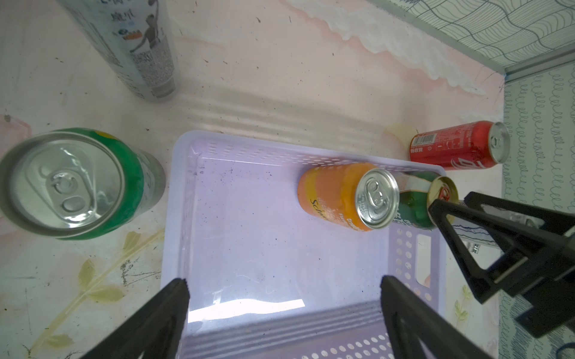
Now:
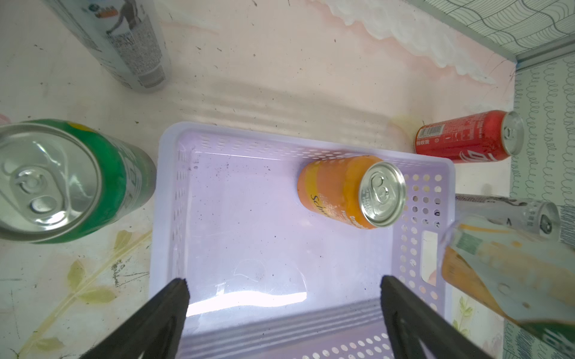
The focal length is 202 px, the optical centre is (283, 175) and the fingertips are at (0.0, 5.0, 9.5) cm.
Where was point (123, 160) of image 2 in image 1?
[141, 165]
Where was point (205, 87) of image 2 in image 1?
[212, 97]
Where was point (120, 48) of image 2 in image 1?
[139, 64]
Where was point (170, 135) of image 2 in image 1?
[183, 142]
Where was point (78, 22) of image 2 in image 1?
[106, 43]
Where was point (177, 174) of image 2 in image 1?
[187, 178]
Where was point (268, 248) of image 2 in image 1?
[269, 250]
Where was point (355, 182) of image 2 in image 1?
[351, 187]
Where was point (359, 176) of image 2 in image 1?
[355, 182]
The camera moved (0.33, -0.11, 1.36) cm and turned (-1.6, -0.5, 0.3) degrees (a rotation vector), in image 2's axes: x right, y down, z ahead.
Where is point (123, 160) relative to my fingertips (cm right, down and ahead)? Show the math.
Same point in image 1: (141, 165)
Lens distortion: small
With the camera's turn undone = (141, 165) rotated by (1.6, 0.5, -0.3) degrees = (143, 160)
Disparity in x = 143 - 123 = 20 px
Pixels from centre = 143 - 283 = -140 px
Depth = (focal length × move right - pixels from centre × move ahead) / disparity = (202 × 0.33 - (-140) × 1.36) / 20 = (66.66 - (-190.4)) / 20 = 257.06 / 20 = 12.9 cm
Right of the camera = (x - centre x) × depth / focal length = (123 - 283) × 12.9 / 202 = -10.2 cm
Down from the camera = (y - centre y) × depth / focal length = (160 - 175) × 12.9 / 202 = -1.0 cm
Offset = (right, down, depth) - fingertips = (-10.2, -1.0, 12.9) - (0.0, 5.0, 9.5) = (-10.2, -6.0, 3.4) cm
Between the fingers? no
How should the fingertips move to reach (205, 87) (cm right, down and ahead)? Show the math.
Same point in image 1: (212, 97)
Lens distortion: small
With the camera's turn undone = (212, 97) rotated by (1.6, 0.5, -0.3) degrees = (213, 91)
Disparity in x = 213 - 205 = 8 px, too small to triangulate
Depth by eye ≈ 23.4 cm
Right of the camera ≈ -9.0 cm
Down from the camera ≈ -9.5 cm
Offset = (right, down, depth) - fingertips = (-9.0, -9.5, 23.4) - (0.0, 5.0, 9.5) = (-9.0, -14.5, 13.9) cm
Between the fingers? no
